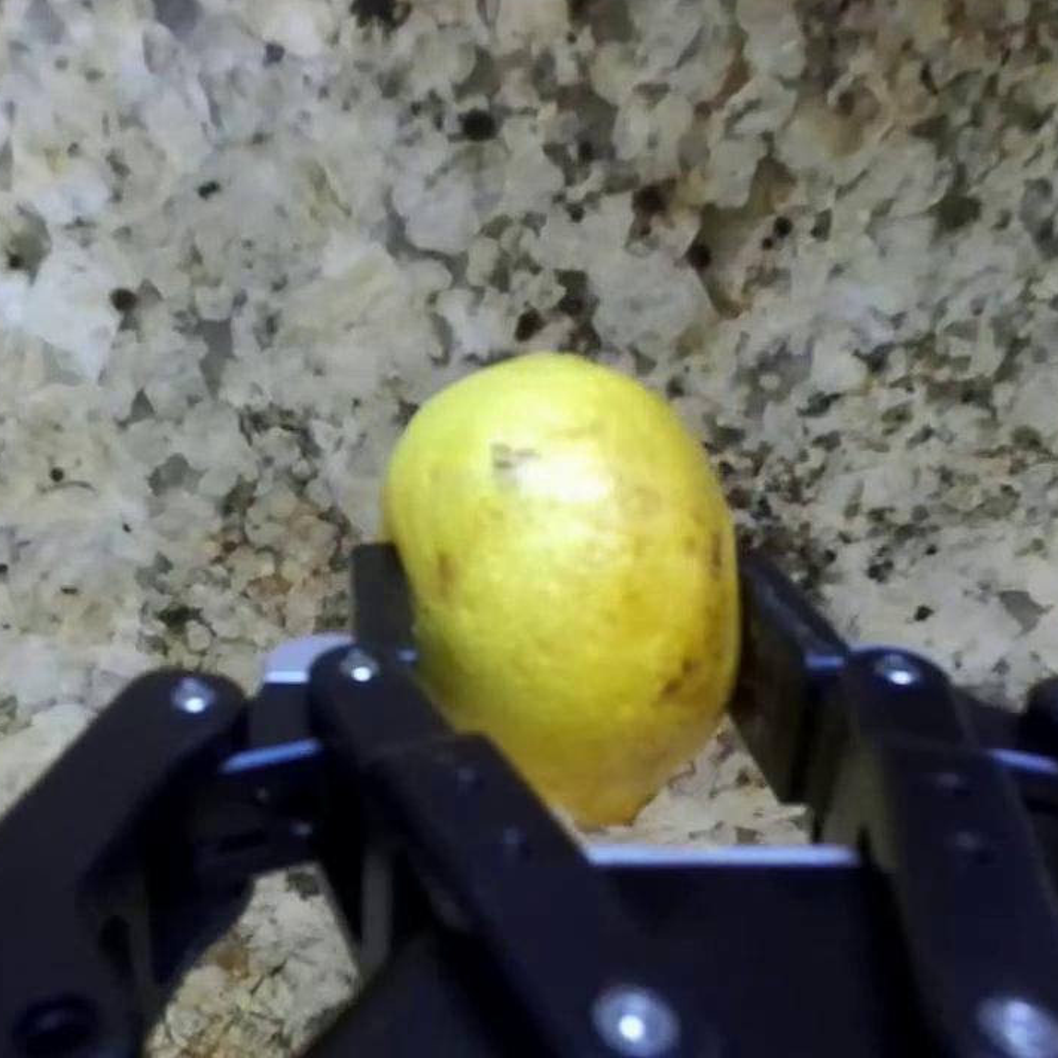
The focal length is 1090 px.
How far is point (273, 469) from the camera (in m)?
0.229
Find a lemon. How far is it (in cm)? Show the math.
Pixel: (555, 512)
Edges: (519, 359), (627, 820)
Size in the image = sqrt((627 - 519)**2 + (820 - 359)**2) = 473 px
True size ~ 6.7 cm
Depth = focal length * true size / size in the image = 1090 * 6.7 / 473 = 15.4 cm
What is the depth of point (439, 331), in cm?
22.1
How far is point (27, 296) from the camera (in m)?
0.213
